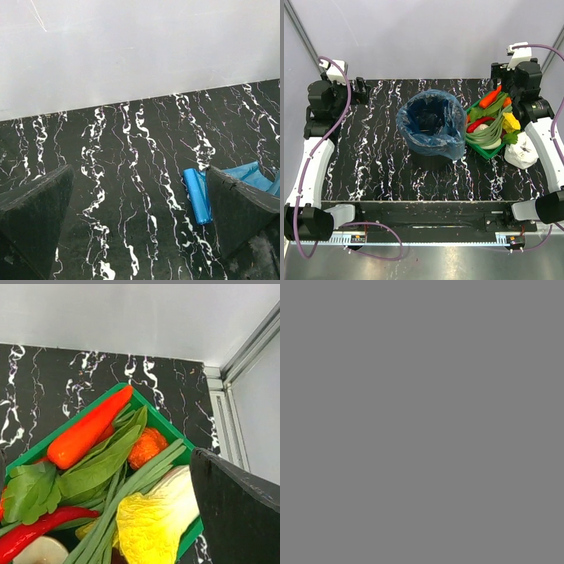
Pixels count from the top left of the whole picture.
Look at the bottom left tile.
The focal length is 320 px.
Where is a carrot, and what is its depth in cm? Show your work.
Pixel: (87, 431)
Edge pixels: (84, 416), (103, 439)
Span in pixels = sqrt((103 - 84)^2 + (439 - 416)^2) = 30 px
True span ≈ 4.5 cm
Distance from the camera = focal length * true span / span in pixels = 320 * 4.5 / 30 = 48.0 cm
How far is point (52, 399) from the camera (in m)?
0.571
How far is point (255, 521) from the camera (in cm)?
8.8
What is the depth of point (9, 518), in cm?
42.3
